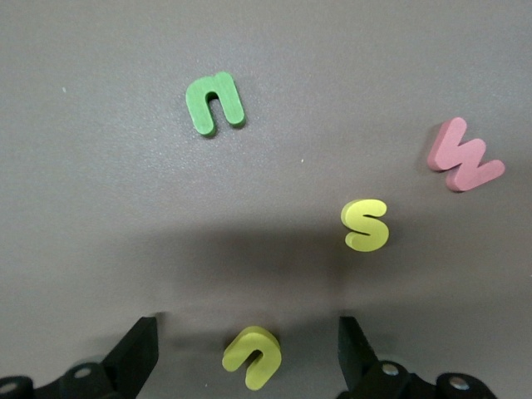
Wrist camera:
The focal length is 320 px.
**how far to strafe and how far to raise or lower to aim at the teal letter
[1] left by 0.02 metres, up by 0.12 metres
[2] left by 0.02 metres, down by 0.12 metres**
1

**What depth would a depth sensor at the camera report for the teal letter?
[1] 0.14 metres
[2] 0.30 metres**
1

